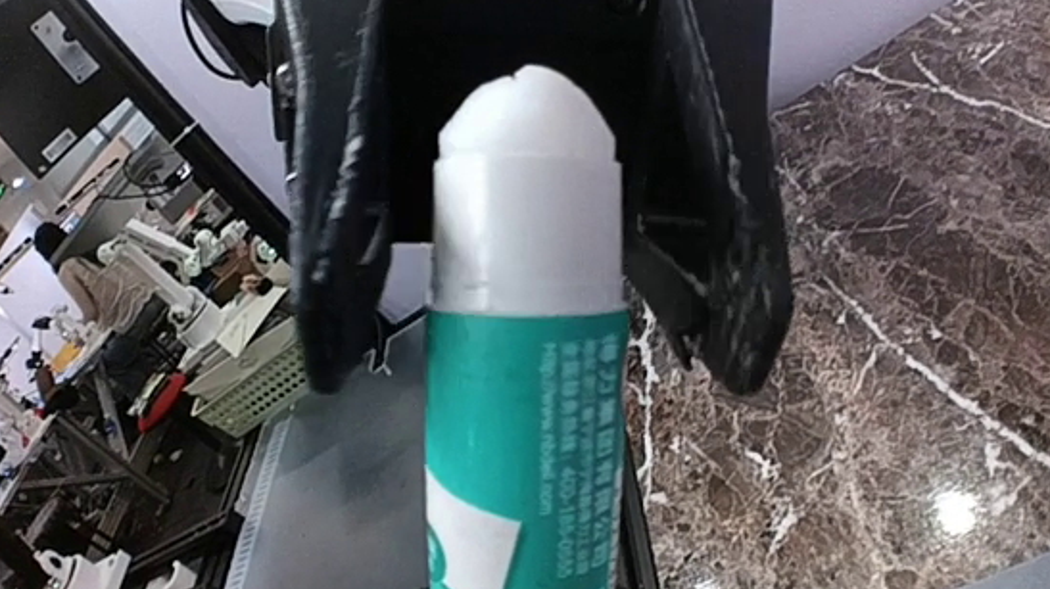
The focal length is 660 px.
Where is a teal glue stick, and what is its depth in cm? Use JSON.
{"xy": [528, 319], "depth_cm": 6.4}
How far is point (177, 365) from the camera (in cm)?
295.2
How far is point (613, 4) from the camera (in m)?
0.120
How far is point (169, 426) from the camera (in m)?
3.397
